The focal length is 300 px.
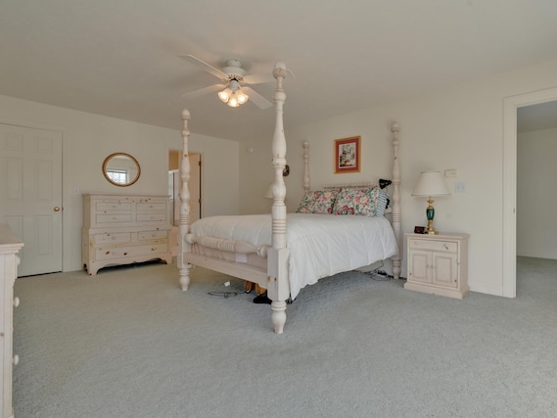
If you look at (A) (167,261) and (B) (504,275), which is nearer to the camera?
(B) (504,275)

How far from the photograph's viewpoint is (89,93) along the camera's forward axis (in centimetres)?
367

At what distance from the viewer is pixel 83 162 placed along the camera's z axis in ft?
14.8

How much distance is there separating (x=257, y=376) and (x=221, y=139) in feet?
16.5

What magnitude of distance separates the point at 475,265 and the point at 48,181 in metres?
5.43

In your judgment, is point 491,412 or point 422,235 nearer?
point 491,412

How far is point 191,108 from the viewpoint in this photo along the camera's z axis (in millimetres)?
4161

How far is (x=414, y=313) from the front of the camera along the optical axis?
2.58 meters

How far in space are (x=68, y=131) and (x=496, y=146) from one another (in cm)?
536

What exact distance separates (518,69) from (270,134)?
364 centimetres

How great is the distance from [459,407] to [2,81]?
16.0 feet

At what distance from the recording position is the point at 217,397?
1506 mm

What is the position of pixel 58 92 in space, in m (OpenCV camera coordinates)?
(-2.58, -1.37, 3.68)

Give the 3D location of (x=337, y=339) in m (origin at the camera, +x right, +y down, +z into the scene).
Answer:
(0.41, 0.91, 2.12)

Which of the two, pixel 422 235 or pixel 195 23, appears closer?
pixel 195 23

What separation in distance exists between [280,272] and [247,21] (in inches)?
71.8

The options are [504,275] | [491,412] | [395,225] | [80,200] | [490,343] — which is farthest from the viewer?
[80,200]

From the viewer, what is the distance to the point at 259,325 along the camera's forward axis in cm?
240

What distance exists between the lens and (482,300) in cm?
291

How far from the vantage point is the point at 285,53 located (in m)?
2.64

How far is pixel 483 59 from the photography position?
2722mm

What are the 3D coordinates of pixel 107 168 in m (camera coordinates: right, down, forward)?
(-2.58, -0.61, 4.71)

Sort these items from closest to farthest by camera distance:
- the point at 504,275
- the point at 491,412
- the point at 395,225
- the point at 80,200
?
1. the point at 491,412
2. the point at 504,275
3. the point at 395,225
4. the point at 80,200
